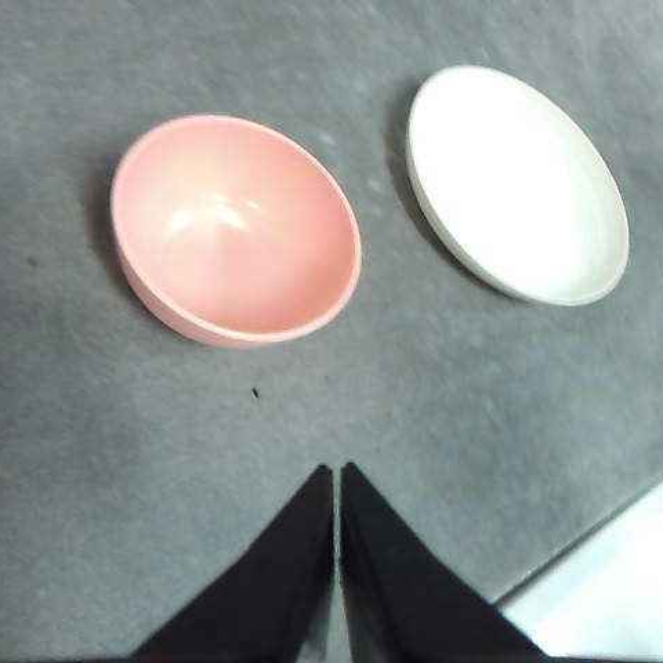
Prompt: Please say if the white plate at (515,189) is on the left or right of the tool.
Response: right

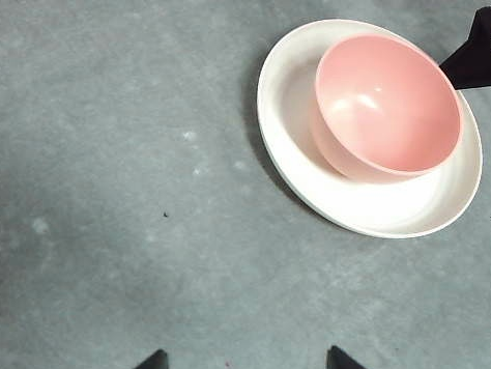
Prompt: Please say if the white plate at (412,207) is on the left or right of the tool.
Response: right

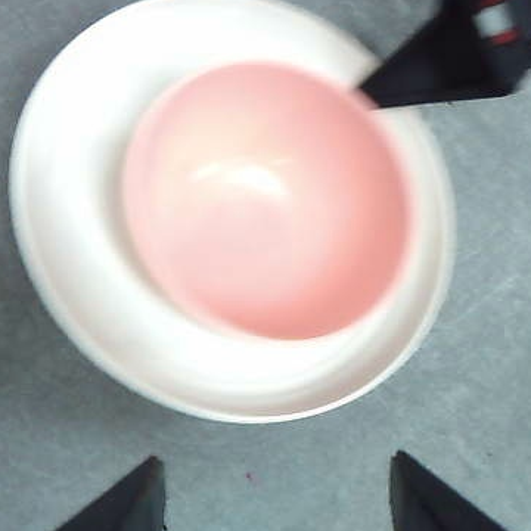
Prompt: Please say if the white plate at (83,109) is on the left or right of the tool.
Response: left

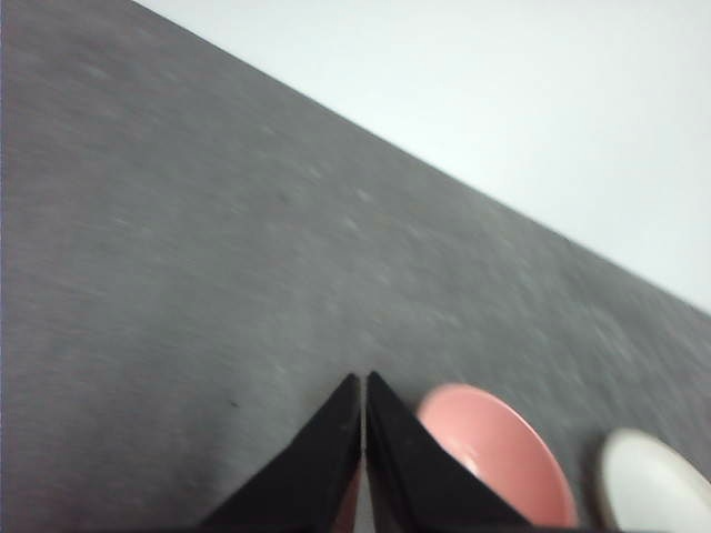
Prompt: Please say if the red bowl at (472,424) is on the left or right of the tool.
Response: right

